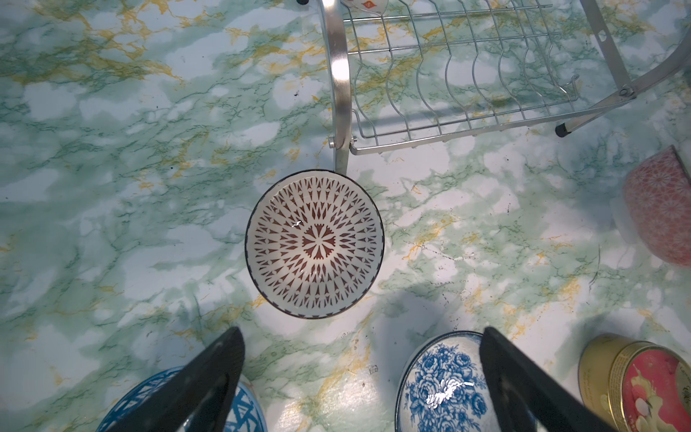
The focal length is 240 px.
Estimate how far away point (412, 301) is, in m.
0.261
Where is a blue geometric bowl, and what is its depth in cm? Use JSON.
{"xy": [247, 415], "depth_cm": 18.1}
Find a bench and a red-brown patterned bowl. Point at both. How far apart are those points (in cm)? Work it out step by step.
Bench: at (112, 186), depth ≈ 24.5 cm
Red-brown patterned bowl: at (314, 243), depth ≈ 24.6 cm
Difference across the image ≈ 21.2 cm
Depth difference = 24.6 − 24.5 = 0.1 cm
Straight-line distance = √(difference across the image² + depth difference²) = √(21.2² + 0.1²) = 21.2 cm
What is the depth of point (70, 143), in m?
0.248
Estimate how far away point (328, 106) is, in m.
0.295
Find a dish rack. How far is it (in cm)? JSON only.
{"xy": [449, 75], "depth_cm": 32.6}
